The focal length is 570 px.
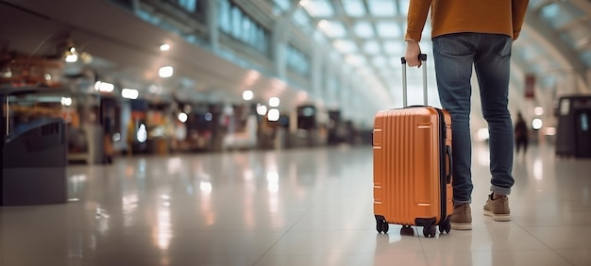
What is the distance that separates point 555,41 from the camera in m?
12.8

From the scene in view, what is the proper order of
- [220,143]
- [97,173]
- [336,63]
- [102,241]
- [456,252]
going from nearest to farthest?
[456,252], [102,241], [97,173], [220,143], [336,63]

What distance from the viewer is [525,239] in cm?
333

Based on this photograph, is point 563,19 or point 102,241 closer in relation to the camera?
point 102,241

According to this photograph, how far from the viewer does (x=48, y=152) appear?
6.32m

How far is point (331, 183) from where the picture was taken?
853 centimetres

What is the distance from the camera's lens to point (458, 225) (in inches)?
147

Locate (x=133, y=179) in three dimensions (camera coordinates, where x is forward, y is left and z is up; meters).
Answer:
(10.34, 2.92, -0.84)

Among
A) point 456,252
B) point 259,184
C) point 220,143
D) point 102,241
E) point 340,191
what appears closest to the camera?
point 456,252

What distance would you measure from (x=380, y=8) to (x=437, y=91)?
2656 cm

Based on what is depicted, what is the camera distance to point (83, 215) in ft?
16.8

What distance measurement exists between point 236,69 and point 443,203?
18115mm

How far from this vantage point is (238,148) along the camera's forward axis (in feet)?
123

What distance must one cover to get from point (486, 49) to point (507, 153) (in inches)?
30.6

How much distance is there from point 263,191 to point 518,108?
21187 mm

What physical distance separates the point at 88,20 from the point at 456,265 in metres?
9.67

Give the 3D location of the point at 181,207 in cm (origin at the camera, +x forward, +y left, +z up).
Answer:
(552, 110, -72)

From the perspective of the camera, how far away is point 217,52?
19.7 metres

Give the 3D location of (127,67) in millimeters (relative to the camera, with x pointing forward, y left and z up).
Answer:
(16594, 4851, 1899)

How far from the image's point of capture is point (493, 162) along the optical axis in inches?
163

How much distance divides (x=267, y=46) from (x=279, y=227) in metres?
22.6

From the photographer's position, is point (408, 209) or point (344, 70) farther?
point (344, 70)

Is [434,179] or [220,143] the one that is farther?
[220,143]
